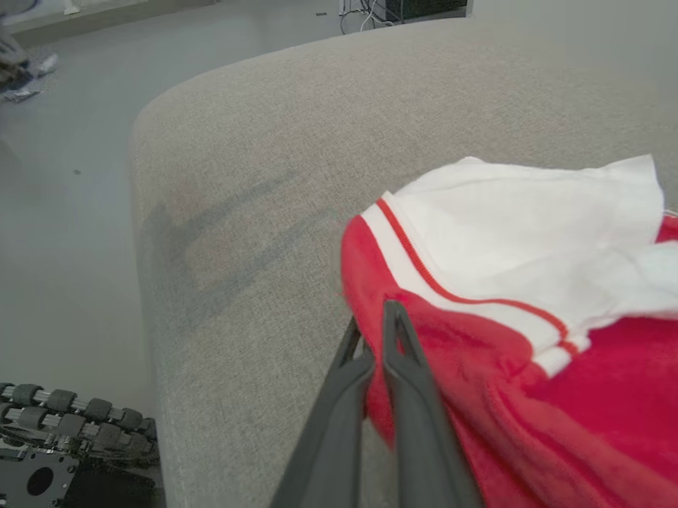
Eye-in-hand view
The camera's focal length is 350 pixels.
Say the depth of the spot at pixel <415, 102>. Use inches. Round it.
10 inches

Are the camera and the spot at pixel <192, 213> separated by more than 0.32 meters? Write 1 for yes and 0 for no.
0

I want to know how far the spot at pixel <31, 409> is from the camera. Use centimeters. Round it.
31 centimeters

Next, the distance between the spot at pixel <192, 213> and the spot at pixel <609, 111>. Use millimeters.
300 millimeters

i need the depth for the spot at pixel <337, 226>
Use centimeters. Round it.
18 centimeters

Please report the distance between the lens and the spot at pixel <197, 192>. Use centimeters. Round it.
23 centimeters

